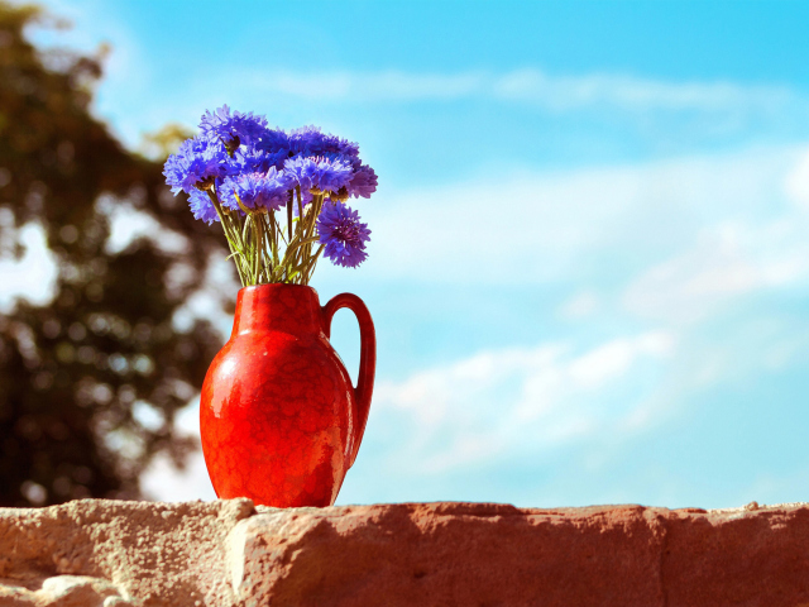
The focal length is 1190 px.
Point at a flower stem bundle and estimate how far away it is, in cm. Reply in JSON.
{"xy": [274, 195], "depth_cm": 77.6}
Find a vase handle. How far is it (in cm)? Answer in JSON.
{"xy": [363, 358], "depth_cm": 85.3}
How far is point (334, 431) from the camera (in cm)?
78.1
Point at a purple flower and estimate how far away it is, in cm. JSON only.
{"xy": [234, 127], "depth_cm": 81.9}
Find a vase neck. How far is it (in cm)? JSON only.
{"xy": [277, 310], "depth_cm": 80.3}
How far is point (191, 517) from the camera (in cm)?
70.3
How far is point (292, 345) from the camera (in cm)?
79.0
